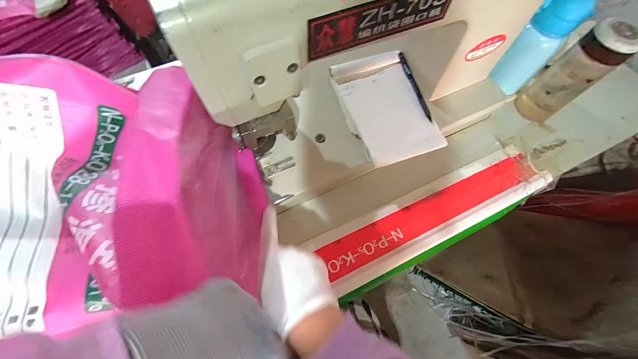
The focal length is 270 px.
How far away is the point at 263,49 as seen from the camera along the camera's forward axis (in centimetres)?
22.8

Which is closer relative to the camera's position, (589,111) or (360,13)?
(360,13)

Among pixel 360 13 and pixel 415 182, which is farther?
pixel 415 182

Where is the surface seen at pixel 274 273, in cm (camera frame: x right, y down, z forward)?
(-4.6, 9.8, 28.2)

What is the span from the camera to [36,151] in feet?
1.142

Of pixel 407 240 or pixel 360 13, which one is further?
pixel 407 240

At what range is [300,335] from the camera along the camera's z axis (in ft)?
0.798

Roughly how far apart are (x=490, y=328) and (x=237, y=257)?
0.838 meters

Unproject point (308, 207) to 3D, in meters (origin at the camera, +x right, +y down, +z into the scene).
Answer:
(-0.018, 0.045, 0.437)

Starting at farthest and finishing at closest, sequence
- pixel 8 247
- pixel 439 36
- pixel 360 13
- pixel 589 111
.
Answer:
pixel 589 111 → pixel 439 36 → pixel 8 247 → pixel 360 13

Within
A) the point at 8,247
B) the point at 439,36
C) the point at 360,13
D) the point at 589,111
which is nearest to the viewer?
the point at 360,13

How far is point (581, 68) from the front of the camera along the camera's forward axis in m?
0.427

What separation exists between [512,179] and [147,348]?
0.540 meters

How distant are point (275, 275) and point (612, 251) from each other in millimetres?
836

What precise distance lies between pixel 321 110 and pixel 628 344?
0.664 m

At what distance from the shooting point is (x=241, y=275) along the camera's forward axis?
1.070 feet

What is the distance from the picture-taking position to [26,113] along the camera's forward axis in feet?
1.064

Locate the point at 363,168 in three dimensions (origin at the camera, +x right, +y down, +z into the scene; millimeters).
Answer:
(69, -18, 417)

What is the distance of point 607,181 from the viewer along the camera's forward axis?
76.7cm

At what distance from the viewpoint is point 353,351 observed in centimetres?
23.0

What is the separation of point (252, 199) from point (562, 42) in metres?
0.545

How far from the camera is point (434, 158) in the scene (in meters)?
0.468

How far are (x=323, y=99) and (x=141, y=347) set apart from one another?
1.304ft
